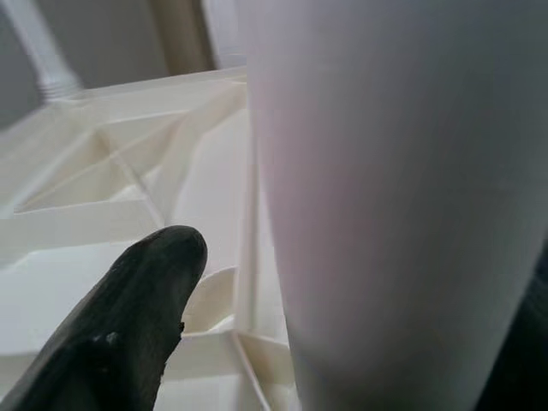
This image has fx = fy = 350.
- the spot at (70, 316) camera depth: 2.4 inches
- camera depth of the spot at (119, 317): 2.4 inches
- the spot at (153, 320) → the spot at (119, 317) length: 0.3 inches
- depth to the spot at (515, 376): 2.3 inches
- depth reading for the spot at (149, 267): 2.8 inches
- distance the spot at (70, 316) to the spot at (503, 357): 3.0 inches
